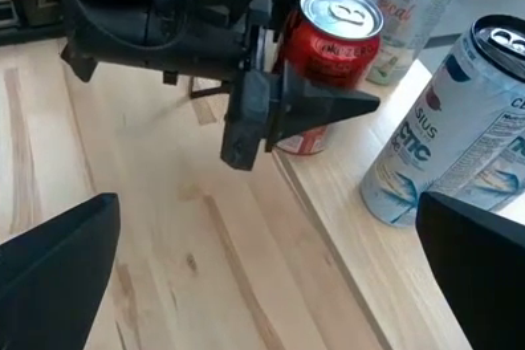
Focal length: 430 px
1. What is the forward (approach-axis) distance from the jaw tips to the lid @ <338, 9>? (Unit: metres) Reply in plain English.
Projected onto the approach axis, the distance from the fingertips to the lid @ <338, 9> comes to 0.193 m.
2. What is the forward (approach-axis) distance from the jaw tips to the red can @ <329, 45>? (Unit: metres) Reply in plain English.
Projected onto the approach axis, the distance from the fingertips to the red can @ <329, 45> comes to 0.175 m.
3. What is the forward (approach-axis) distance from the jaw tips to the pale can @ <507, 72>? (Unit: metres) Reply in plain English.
Projected onto the approach axis, the distance from the fingertips to the pale can @ <507, 72> comes to 0.110 m.
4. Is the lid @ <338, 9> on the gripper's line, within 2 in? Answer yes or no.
no
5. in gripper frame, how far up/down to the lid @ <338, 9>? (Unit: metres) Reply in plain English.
The gripper's vertical error to the lid @ <338, 9>, expressed in its own frame, is 0.038 m up.
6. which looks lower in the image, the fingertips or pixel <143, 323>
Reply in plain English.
In the image, pixel <143, 323> appears lower than the fingertips.
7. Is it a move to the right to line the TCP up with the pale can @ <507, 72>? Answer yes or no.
yes
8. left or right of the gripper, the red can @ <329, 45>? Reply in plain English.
Horizontally, the red can @ <329, 45> is offset from the gripper to the right.
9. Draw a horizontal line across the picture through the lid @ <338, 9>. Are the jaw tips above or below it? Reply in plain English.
In the picture, the jaw tips are below the lid @ <338, 9>.
